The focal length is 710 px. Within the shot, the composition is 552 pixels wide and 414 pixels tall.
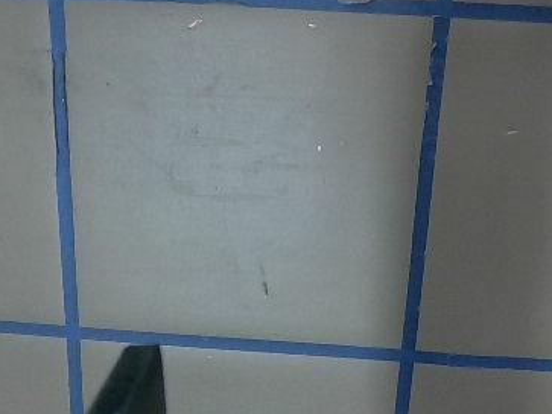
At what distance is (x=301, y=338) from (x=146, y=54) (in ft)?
0.722

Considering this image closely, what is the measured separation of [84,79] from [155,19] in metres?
0.062

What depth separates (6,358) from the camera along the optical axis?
1.761ft

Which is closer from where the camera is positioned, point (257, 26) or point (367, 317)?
point (257, 26)

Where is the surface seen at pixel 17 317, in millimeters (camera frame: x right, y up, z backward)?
(-184, -78, -524)

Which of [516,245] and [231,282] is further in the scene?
[231,282]

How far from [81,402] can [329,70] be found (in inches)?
12.06

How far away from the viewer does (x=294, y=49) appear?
0.440 metres

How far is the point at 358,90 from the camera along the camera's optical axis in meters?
0.443

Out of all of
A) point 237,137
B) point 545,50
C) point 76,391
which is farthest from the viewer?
point 76,391

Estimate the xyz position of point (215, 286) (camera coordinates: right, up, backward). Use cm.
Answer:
(-4.2, -5.5, -49.9)

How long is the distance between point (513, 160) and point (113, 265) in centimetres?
27.9

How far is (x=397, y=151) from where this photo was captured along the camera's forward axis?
0.453 meters

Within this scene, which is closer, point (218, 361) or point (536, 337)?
point (536, 337)

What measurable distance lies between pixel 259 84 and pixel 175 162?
0.252 feet

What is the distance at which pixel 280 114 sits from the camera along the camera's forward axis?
45.4 centimetres

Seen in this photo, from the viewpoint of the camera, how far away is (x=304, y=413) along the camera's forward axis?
52.4 cm

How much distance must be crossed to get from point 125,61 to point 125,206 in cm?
9.7

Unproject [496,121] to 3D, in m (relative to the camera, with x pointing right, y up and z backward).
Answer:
(0.139, 0.054, -0.439)

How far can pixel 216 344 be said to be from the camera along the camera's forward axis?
51.4 cm

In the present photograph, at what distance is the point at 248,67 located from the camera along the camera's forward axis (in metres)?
0.447

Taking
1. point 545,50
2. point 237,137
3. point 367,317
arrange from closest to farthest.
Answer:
point 545,50, point 237,137, point 367,317

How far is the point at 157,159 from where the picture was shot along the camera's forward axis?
18.64 inches
